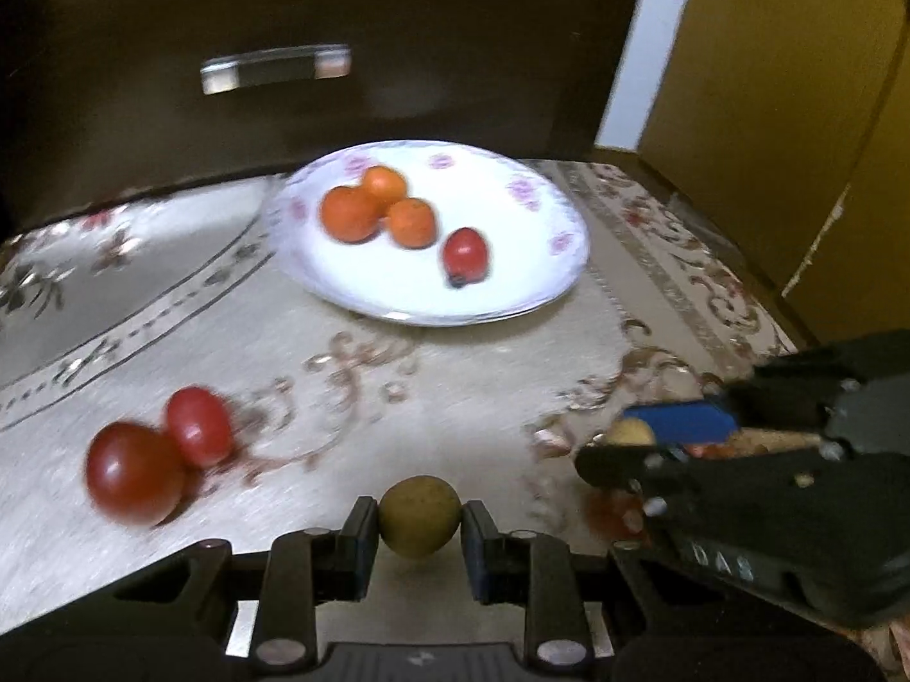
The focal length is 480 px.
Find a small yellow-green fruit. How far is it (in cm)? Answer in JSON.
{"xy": [421, 511], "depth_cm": 14.0}
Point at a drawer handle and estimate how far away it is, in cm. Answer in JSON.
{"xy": [257, 68], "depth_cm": 22.6}
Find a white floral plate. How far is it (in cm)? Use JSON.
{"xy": [535, 233], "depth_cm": 27.6}
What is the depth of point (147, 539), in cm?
16.3
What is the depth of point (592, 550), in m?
0.18
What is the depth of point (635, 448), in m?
0.14
